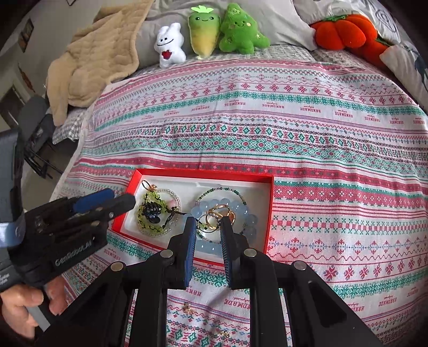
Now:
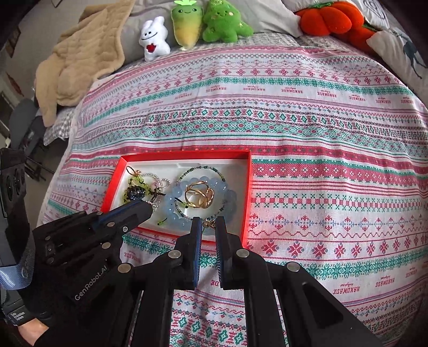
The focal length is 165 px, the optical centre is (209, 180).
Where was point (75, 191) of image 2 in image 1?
hidden
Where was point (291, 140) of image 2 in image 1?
[310, 162]
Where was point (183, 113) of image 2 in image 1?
[201, 127]
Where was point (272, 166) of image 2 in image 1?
[290, 188]
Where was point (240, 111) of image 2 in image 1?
[259, 129]
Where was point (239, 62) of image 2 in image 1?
[257, 76]
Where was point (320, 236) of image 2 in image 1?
[332, 260]
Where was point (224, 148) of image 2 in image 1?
[244, 168]
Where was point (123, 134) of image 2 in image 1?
[137, 144]
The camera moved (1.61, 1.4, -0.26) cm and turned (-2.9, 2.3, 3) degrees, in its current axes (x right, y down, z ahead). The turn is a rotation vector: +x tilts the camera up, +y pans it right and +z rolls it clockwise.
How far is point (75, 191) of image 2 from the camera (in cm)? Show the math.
Match in image 1: hidden, so can't triangulate
Estimated depth ≈ 26.8 cm
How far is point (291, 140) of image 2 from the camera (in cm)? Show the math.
Match in image 1: (310, 162)
Lens distortion: too large to triangulate
Estimated depth ≈ 20.1 cm
